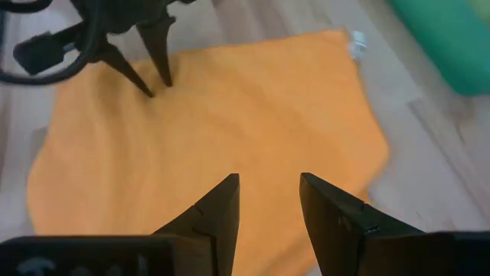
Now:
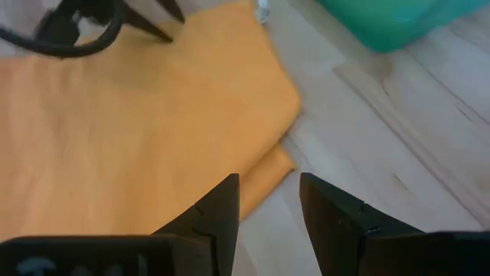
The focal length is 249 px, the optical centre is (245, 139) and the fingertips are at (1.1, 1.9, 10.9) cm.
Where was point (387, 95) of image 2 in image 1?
[462, 141]
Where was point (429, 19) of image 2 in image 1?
out of view
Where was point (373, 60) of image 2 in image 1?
[453, 101]
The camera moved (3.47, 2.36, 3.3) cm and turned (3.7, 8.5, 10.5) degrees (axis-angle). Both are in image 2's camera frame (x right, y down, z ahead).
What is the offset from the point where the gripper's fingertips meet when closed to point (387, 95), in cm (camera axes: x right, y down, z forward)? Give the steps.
Match in image 1: (462, 141)
Lens distortion: small
With the camera's turn undone = (462, 141) rotated by (-3.7, -8.5, -10.5) degrees = (402, 124)
Parallax in y = 124 - 95 = 29 px
Pixels from centre = 124 - 139 = -15 px
Depth = (focal length * move down - pixels from centre * move ahead) / parallax = (249 * 2.36 - (-15) * 3.3) / 29 = (587.64 - (-49.5)) / 29 = 637.14 / 29 = 22.0 cm
Right of the camera = (x - centre x) * depth / focal length = (387 - 245) * 22.0 / 249 = 12.5 cm
Down from the camera = (y - centre y) * depth / focal length = (95 - 139) * 22.0 / 249 = -3.9 cm
Offset = (right, down, depth) - fingertips = (12.5, -3.9, 22.0) - (1.1, 1.9, 10.9) = (11.4, -5.8, 11.1) cm
If I closed now, would that point be between the fingertips? no
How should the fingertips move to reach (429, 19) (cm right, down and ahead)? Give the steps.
Match in image 1: out of view, so can't triangulate
Depth by eye ~ 22.0 cm
Right of the camera ~ 16.5 cm
Down from the camera ~ -10.7 cm
Offset = (right, down, depth) - fingertips = (16.5, -10.7, 22.0) - (1.1, 1.9, 10.9) = (15.4, -12.6, 11.1) cm
If I closed now, would that point be between the fingertips? no
